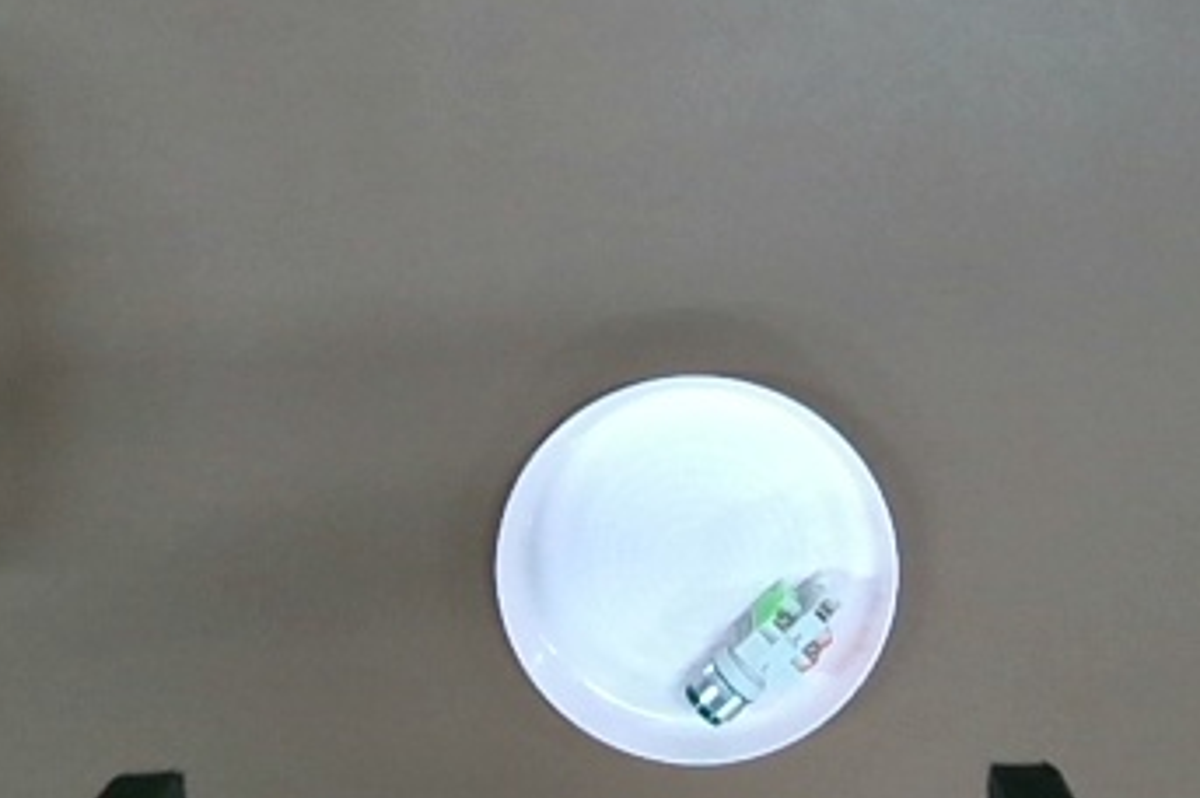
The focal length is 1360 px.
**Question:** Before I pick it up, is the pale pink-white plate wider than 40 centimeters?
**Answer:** No

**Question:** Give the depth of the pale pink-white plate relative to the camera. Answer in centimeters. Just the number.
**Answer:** 63.5

